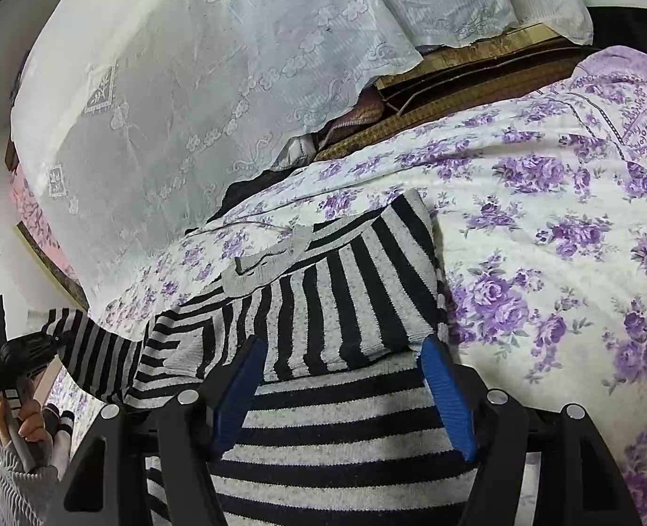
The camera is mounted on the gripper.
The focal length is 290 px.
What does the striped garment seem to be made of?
It seems to be made of a soft knitted fabric.
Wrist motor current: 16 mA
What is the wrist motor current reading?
The wrist motor current reads 16 mA.
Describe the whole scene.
A striped long-sleeved top lies partly folded on a floral sheet, with two gripper fingers in front of it. Behind it, a pale embroidered cloth is draped over a pile of folded fabrics. At the left edge, a hand is holding part of another dark device near a sleeve.
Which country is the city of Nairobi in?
Nairobi is in Kenya.
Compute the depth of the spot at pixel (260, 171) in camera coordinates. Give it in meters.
Approx. 0.679 m.
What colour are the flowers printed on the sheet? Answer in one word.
Purple
